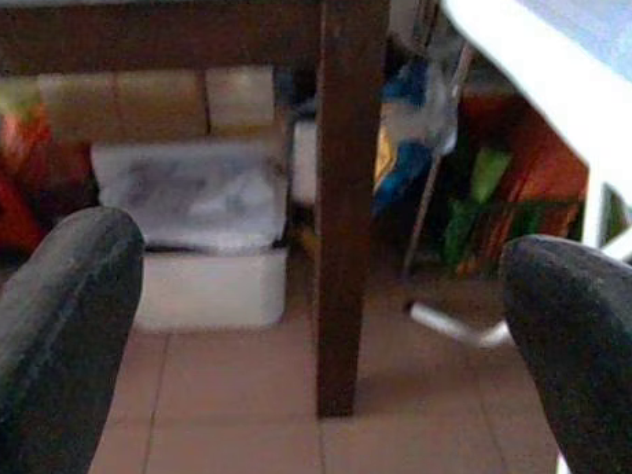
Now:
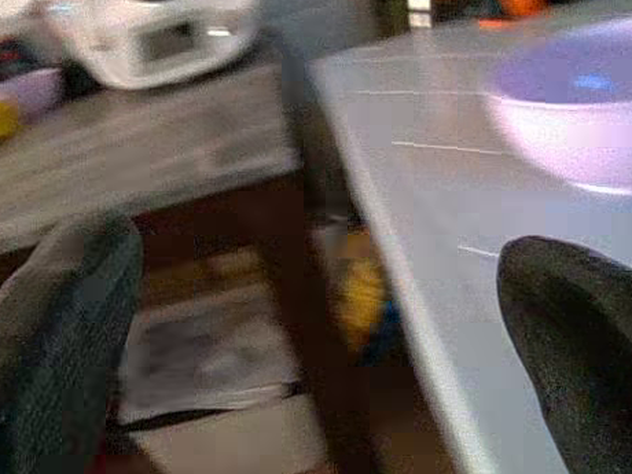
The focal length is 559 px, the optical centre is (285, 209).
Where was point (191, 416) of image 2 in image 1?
[173, 249]
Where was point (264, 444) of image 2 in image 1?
[234, 291]
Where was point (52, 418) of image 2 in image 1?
on the gripper
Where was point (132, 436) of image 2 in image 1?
hidden
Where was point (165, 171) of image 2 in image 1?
out of view
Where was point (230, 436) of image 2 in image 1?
[204, 276]
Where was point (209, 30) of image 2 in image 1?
out of view
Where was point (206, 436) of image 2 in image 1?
[182, 271]
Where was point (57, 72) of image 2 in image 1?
out of view
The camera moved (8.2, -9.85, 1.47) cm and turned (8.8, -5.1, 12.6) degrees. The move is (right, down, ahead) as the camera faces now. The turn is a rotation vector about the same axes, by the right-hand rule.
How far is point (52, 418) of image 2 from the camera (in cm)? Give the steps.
In image 1: it moves with the camera, so can't triangulate
Depth: about 6.6 cm
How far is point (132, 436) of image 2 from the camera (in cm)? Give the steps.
In image 1: hidden, so can't triangulate
Depth: about 90.9 cm
